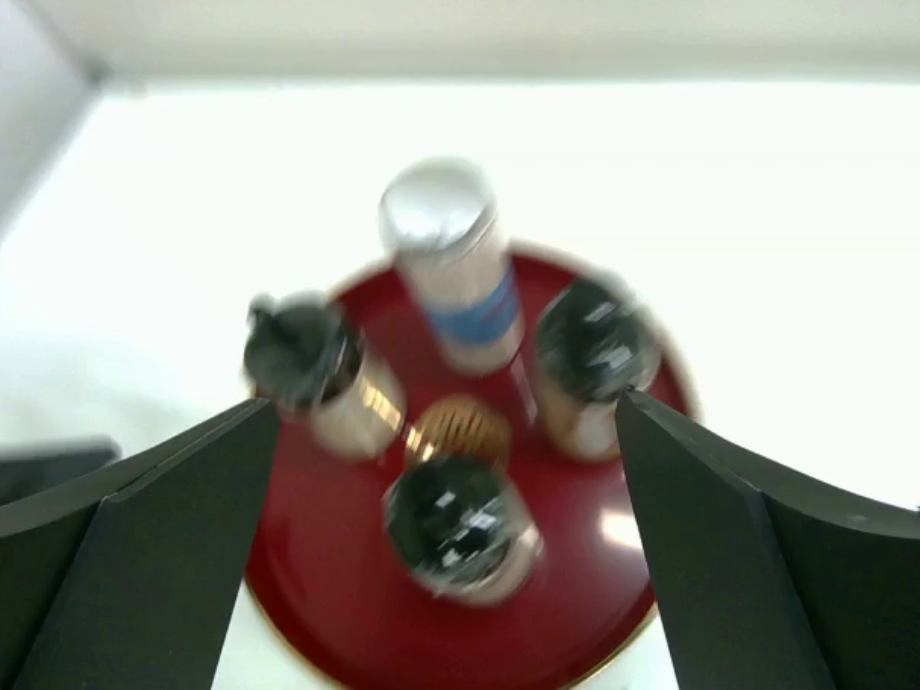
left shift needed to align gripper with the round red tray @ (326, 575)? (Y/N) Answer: Y.
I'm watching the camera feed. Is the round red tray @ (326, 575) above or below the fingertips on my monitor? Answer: Below.
